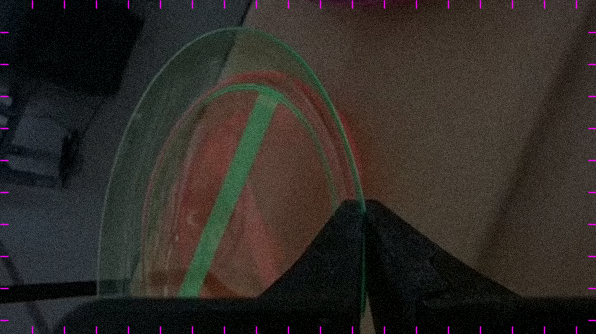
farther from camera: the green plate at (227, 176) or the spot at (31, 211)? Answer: The spot at (31, 211).
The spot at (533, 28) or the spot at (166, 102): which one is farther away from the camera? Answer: The spot at (166, 102).
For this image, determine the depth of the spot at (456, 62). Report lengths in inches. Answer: 6.7 inches.
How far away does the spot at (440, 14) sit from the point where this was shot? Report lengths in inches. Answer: 7.0 inches.
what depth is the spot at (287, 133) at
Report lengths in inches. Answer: 7.4 inches.
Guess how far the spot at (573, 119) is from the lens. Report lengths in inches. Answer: 6.9 inches.
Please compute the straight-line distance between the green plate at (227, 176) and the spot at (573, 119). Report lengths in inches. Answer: 6.7 inches.
